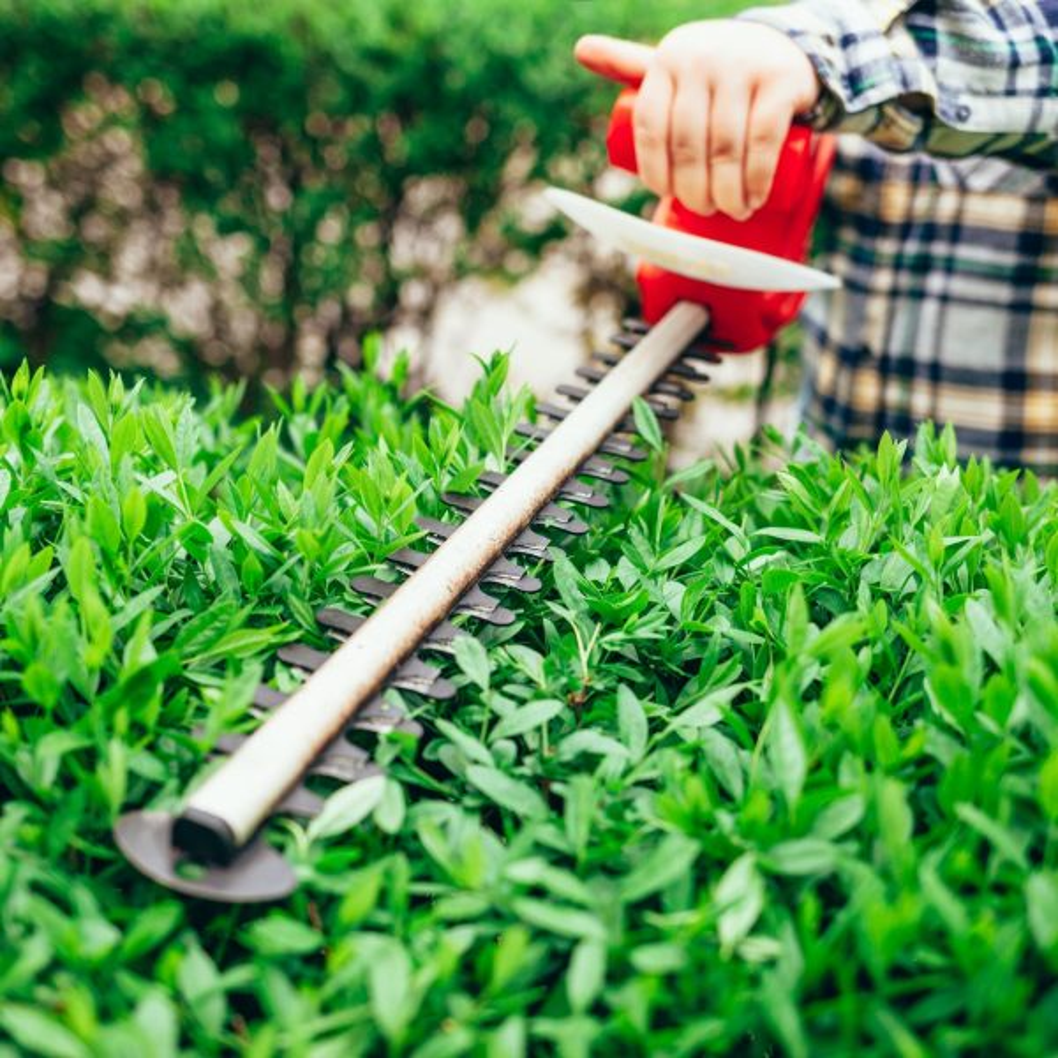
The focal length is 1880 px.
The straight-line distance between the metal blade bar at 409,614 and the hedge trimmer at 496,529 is 0.076 metres.
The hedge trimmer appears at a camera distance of 0.831 metres.
